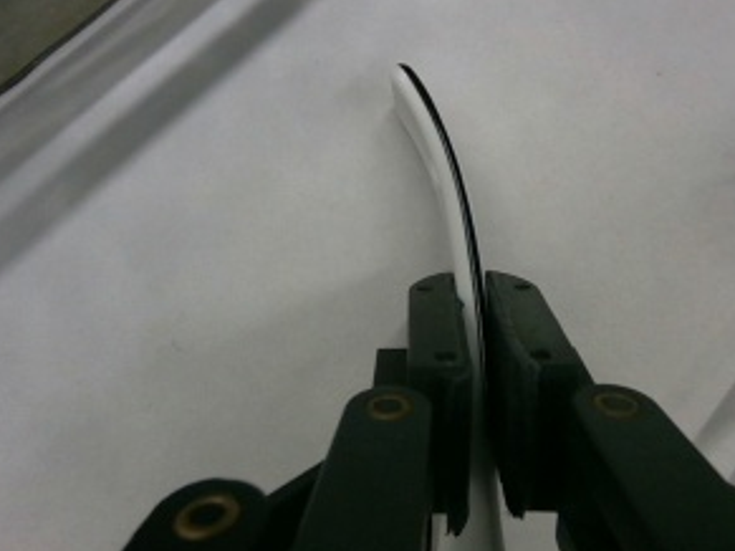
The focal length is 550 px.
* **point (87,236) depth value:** 4.3 inches
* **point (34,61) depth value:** 4.3 inches
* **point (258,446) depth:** 4.2 inches
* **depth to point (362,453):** 2.4 inches
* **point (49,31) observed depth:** 4.2 inches
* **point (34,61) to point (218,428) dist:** 3.0 inches
